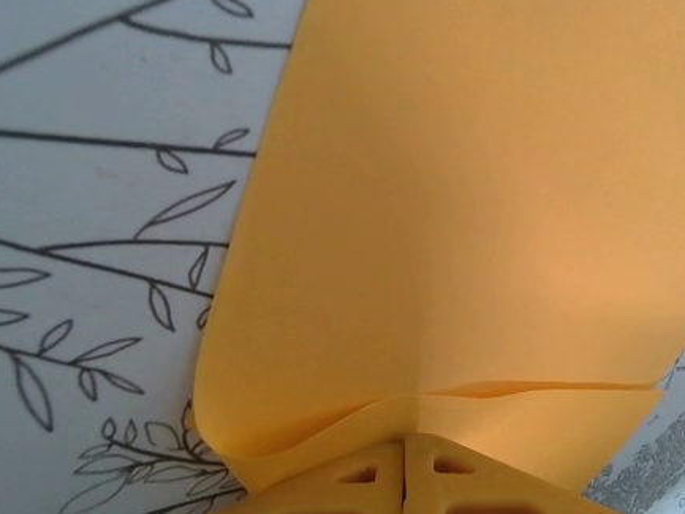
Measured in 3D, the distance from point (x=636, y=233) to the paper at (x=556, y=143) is 3.2 centimetres.
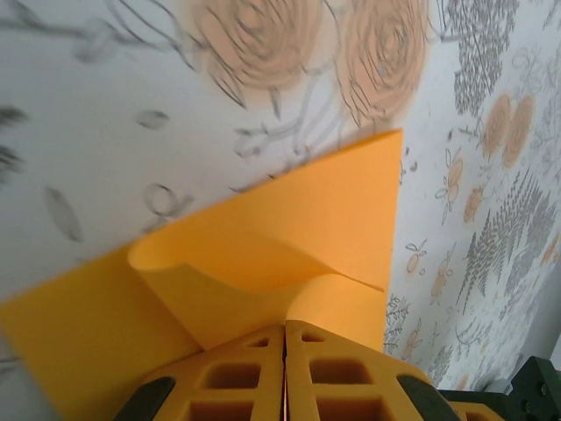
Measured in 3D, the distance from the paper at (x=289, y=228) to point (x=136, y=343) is 4.0 centimetres.
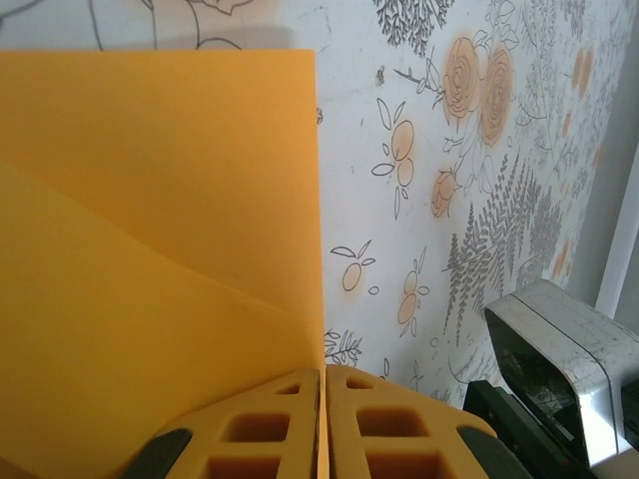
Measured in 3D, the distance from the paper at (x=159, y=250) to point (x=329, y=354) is 6.4 centimetres.
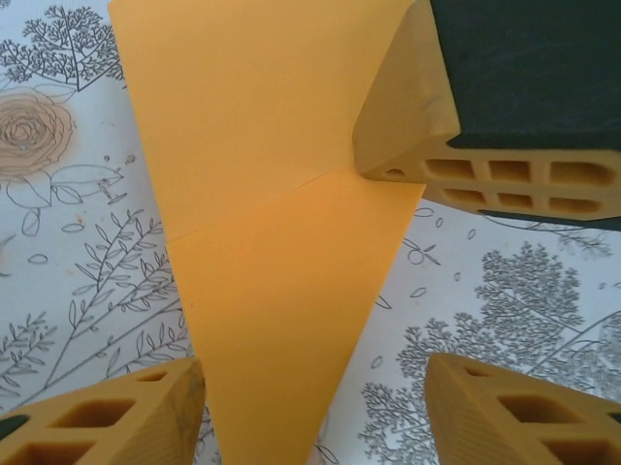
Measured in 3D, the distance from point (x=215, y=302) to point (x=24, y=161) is 10.3 centimetres.
